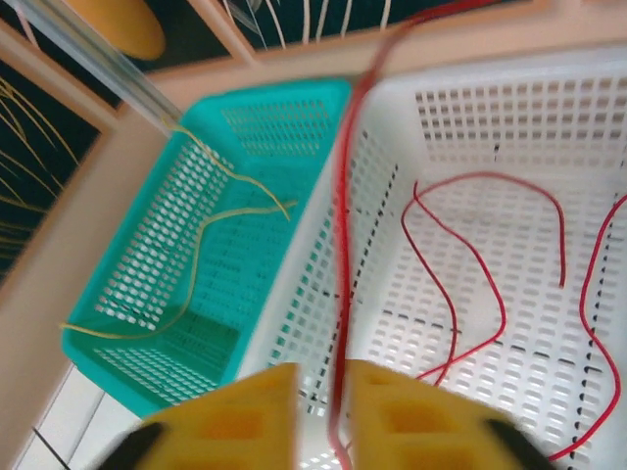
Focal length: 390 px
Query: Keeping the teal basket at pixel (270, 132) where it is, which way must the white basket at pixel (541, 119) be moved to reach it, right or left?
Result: Left.
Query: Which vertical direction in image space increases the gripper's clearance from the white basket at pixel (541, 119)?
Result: Down.
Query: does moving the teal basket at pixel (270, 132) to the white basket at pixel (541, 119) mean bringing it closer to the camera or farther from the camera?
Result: Closer.
